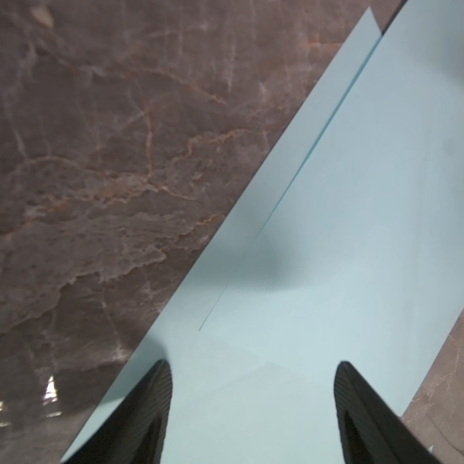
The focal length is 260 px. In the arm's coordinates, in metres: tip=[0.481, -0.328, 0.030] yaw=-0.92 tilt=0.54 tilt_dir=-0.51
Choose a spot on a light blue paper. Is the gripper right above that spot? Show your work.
Light blue paper: at (357, 276)
Spot straight below the gripper: (231, 349)
Gap right in the picture ≈ 0.069 m
Gap up in the picture ≈ 0.018 m
Picture right, in the arm's axes = (cos(yaw), sin(yaw)) = (cos(-0.92), sin(-0.92)) = (0.606, -0.796)
Picture up, in the arm's axes = (-sin(yaw), cos(yaw)) = (0.796, 0.606)
Move = gap right · picture right + gap up · picture up = 0.069 · (0.606, -0.796) + 0.018 · (0.796, 0.606) = (0.056, -0.044) m
New position = tip + move = (0.481, -0.328) + (0.056, -0.044) = (0.537, -0.372) m
Length of the move = √(0.056² + (-0.044)²) = 0.071 m
Lined up (within 0.02 m)? 0.071 ≥ 0.02, so no
